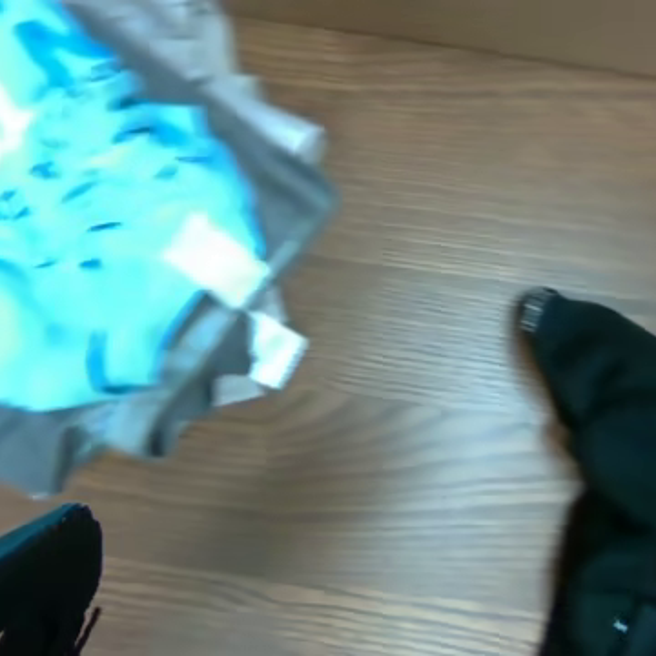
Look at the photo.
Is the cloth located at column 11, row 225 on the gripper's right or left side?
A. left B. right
A
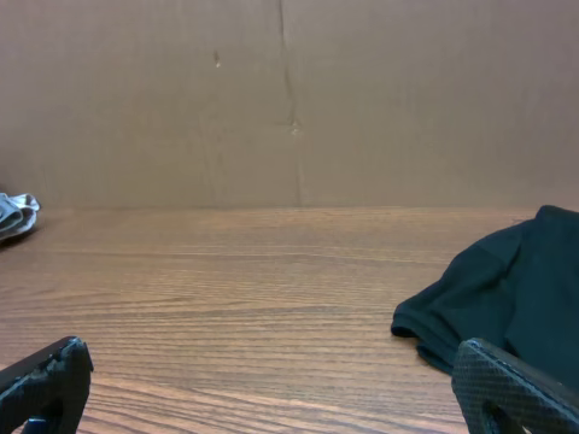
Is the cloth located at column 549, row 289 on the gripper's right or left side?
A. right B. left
A
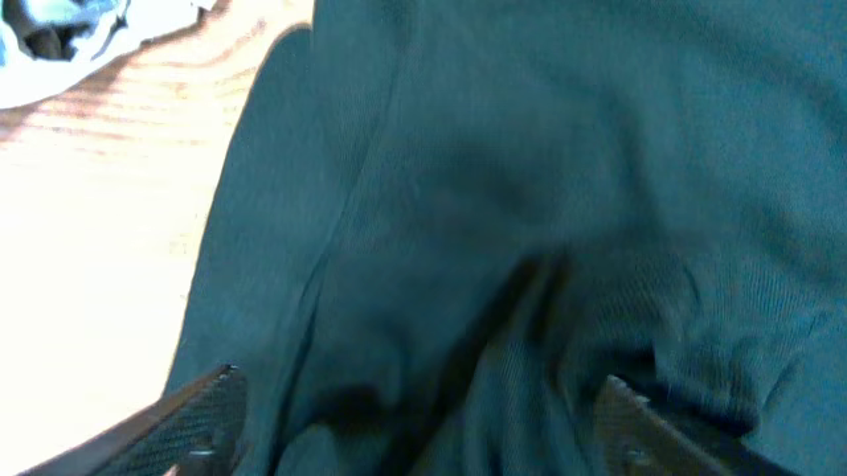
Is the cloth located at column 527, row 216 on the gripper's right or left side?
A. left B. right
B
